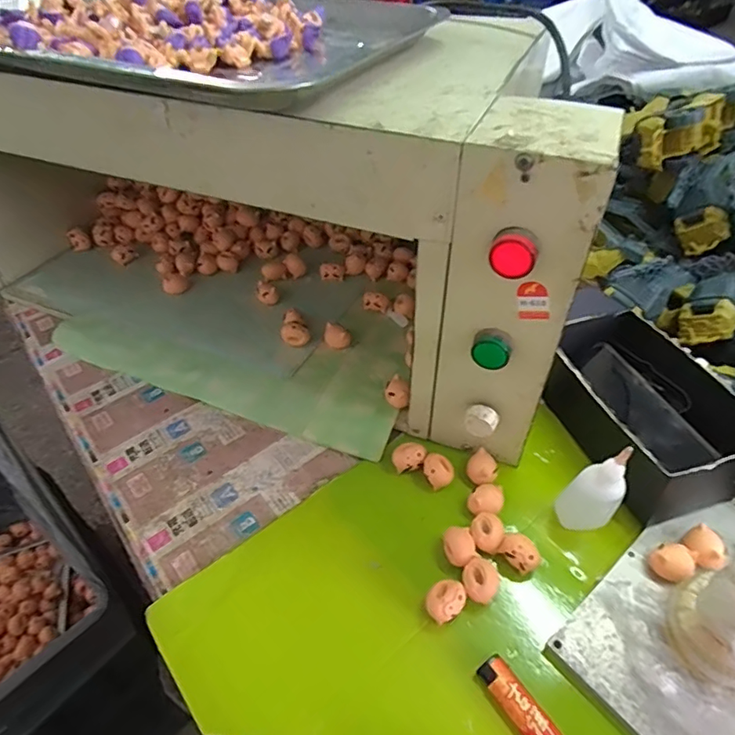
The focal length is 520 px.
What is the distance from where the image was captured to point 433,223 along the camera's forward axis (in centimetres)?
33.6

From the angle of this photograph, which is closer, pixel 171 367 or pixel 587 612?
pixel 587 612

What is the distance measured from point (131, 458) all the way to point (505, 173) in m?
0.418

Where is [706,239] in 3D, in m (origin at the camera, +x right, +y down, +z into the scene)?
(0.368, -0.139, 0.565)

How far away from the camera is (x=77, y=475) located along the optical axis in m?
1.419

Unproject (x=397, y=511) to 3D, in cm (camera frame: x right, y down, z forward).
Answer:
(2.6, 12.3, 44.4)

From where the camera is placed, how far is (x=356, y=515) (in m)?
0.440

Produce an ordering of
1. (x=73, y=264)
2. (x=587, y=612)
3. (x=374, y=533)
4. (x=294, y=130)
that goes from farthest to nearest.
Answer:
(x=73, y=264) > (x=374, y=533) > (x=587, y=612) > (x=294, y=130)

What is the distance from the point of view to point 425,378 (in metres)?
0.437

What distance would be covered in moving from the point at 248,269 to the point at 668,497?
21.23 inches

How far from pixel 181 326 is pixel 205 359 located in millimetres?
71

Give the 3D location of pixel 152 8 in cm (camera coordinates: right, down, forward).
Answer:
(-18.0, -30.1, 43.6)

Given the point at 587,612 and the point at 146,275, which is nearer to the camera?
the point at 587,612

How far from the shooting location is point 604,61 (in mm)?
789

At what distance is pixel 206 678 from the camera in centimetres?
35.7

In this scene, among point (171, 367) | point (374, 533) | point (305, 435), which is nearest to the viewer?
point (374, 533)

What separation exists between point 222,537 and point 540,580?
0.851 feet

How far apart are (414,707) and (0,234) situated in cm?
75.7

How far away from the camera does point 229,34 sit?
428 mm

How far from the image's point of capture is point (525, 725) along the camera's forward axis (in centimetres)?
33.0

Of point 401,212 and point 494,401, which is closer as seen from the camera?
point 401,212

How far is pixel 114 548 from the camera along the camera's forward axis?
1.251m

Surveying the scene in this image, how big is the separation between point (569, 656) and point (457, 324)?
24.3 cm
